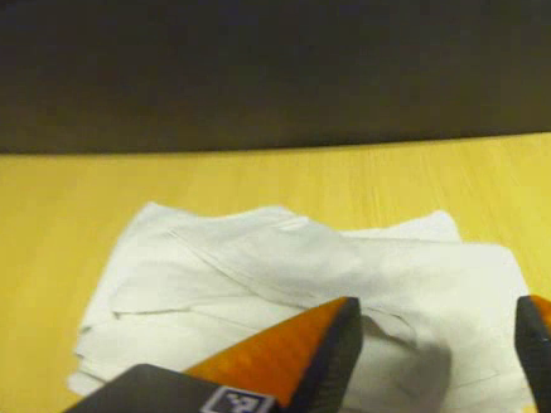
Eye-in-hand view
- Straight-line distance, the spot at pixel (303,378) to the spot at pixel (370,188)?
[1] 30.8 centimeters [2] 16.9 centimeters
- [1] 30.8 centimeters
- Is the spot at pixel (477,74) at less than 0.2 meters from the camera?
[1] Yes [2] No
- [2] No
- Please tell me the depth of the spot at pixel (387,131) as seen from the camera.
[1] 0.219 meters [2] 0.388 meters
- [2] 0.388 meters
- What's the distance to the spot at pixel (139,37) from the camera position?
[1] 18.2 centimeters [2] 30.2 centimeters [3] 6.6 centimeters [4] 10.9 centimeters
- [2] 30.2 centimeters
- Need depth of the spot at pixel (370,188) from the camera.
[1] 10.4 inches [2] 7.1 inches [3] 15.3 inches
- [3] 15.3 inches
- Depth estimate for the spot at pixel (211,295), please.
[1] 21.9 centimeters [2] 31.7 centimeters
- [2] 31.7 centimeters
